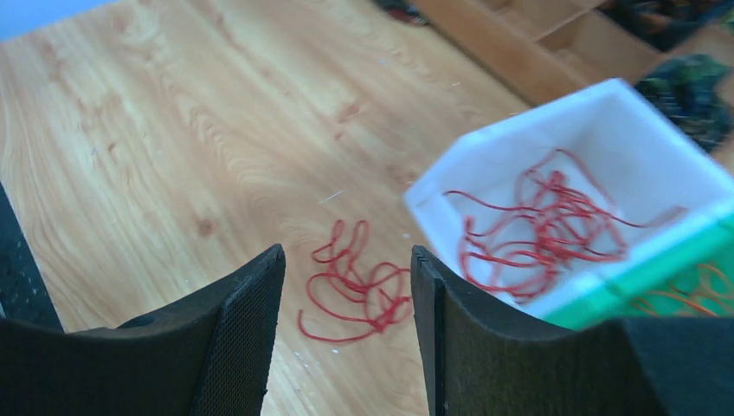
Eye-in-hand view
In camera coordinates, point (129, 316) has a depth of 26.5cm.
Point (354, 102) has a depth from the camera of 37.0cm.
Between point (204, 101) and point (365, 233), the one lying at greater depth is point (204, 101).
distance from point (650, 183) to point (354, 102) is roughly 25.7cm
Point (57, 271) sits 28.0cm from the camera.
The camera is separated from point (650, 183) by 27.5cm.
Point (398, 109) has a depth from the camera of 36.7cm.
